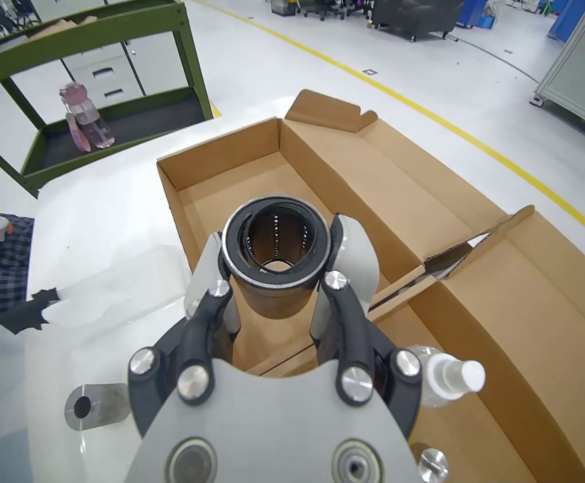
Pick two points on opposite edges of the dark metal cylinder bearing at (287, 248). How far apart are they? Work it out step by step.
True size: about 5.1 cm
Opposite edges: (235, 277), (328, 227)
Size in pixels = sqrt((328 - 235)^2 + (277 - 227)^2) = 106 px
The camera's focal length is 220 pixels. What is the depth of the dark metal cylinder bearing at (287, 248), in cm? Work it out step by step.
Distance from the camera = focal length * true size / size in pixels = 220 * 5.1 / 106 = 10.6 cm
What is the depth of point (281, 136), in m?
0.39
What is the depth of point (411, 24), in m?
2.39
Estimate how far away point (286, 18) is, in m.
3.11
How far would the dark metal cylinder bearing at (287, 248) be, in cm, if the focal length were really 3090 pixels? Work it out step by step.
Distance from the camera = focal length * true size / size in pixels = 3090 * 5.1 / 106 = 148.7 cm
